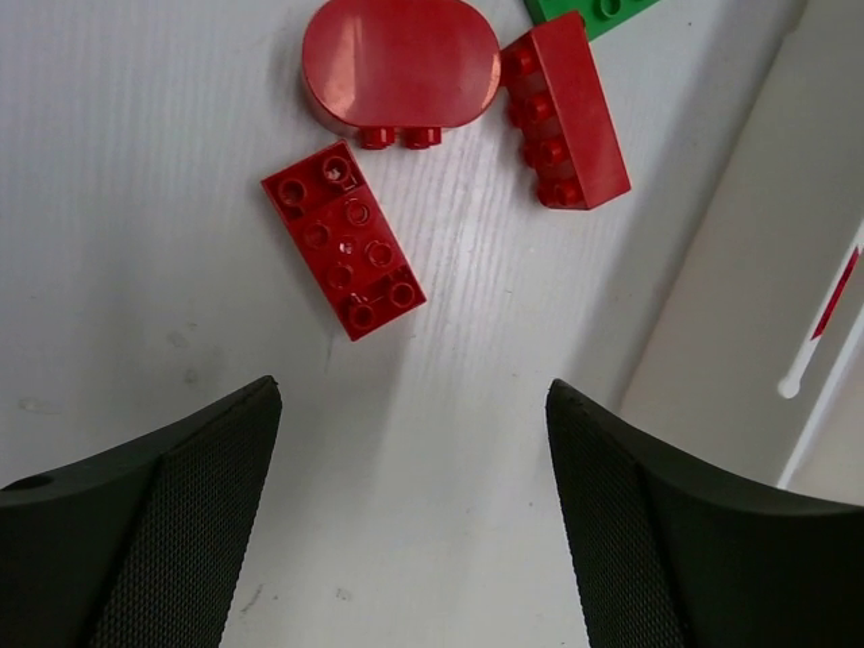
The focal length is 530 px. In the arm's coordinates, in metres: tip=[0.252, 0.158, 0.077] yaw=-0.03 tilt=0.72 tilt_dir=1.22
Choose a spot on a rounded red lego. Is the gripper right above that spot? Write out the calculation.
Rounded red lego: pixel (409, 68)
Where the gripper would land: (373, 338)
Error right in the picture ≈ 0.008 m
Error up in the picture ≈ 0.093 m
Picture right, in the arm's axes = (cos(yaw), sin(yaw)) = (cos(-0.03), sin(-0.03)) = (1.000, -0.030)
Picture up, in the arm's axes = (-sin(yaw), cos(yaw)) = (0.030, 1.000)
Move = error right × picture right + error up × picture up = 0.008 × (1.000, -0.030) + 0.093 × (0.030, 1.000) = (0.011, 0.093) m
Target = tip + move = (0.252, 0.158) + (0.011, 0.093) = (0.263, 0.251) m
Length of the move = √(0.011² + 0.093²) = 0.094 m
Lined up (within 0.02 m)? 0.094 ≥ 0.02, so no
